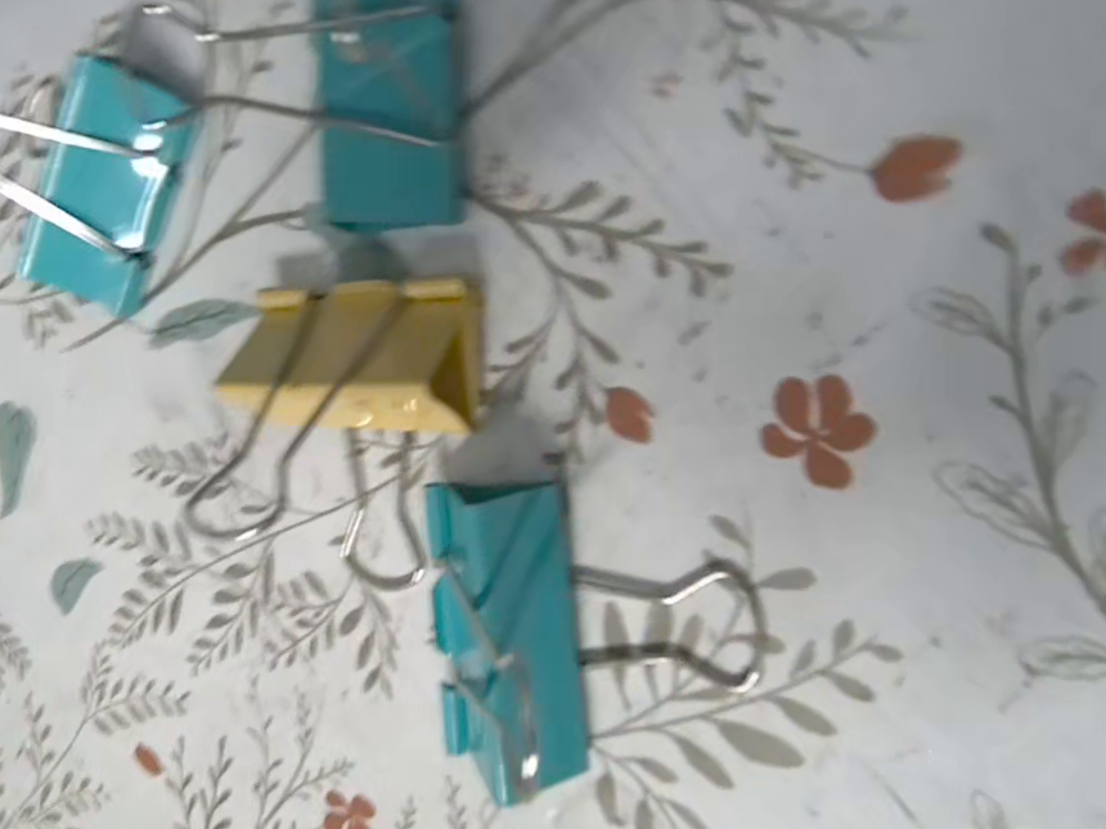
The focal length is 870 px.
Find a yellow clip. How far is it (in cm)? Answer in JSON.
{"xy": [362, 374], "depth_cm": 15.8}
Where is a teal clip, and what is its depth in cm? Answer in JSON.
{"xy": [499, 636], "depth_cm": 15.2}
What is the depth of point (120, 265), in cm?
20.2
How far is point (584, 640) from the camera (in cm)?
16.2
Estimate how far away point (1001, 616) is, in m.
0.129
